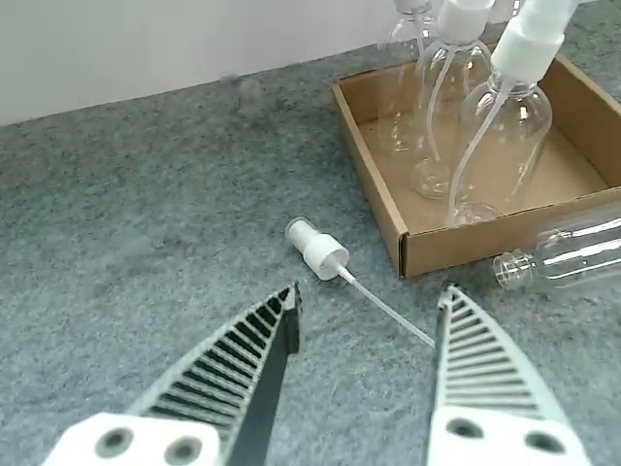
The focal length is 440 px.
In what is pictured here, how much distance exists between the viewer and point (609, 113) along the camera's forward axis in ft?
0.86

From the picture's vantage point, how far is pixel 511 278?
226mm

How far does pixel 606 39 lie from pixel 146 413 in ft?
1.49

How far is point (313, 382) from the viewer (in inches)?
8.79

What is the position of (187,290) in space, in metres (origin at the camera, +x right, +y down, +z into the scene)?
(-0.076, 0.036, 0.271)

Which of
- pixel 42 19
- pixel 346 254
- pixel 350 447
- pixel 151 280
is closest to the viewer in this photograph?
pixel 350 447

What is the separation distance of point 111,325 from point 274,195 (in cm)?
13.4

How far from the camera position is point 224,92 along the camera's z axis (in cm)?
40.9

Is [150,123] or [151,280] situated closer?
[151,280]

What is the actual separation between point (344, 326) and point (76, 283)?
0.592 feet

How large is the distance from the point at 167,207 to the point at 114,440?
0.26 m

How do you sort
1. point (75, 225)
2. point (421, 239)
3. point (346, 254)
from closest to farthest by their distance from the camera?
point (421, 239), point (346, 254), point (75, 225)

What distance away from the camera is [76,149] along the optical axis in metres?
0.39

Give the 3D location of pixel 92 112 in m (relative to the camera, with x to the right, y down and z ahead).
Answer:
(-0.208, -0.116, 0.421)

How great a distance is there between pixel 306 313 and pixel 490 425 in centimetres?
17.9

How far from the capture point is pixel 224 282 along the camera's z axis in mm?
271

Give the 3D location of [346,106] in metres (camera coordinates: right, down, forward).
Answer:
(0.025, -0.087, 0.300)

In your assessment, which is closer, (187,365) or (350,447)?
(187,365)

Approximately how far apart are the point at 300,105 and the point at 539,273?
0.764 feet

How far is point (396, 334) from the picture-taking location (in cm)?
23.3

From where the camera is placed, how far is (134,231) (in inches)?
12.26

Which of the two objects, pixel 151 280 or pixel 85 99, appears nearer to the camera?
pixel 151 280

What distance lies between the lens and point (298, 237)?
0.27 meters
